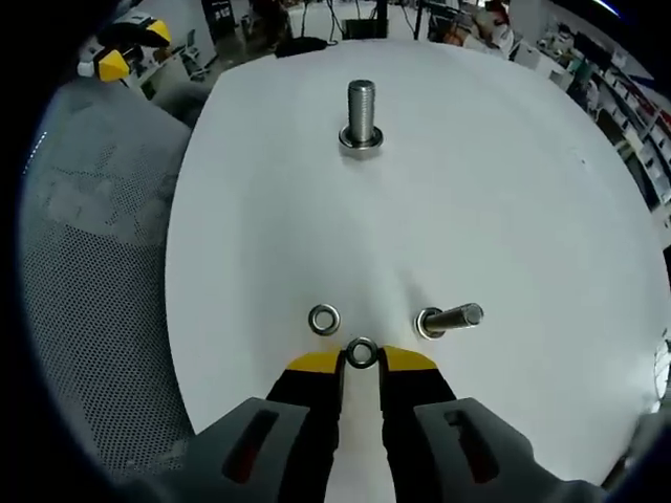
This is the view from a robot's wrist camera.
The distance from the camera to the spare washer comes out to 0.131 m.
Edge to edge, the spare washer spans 0.019 m.
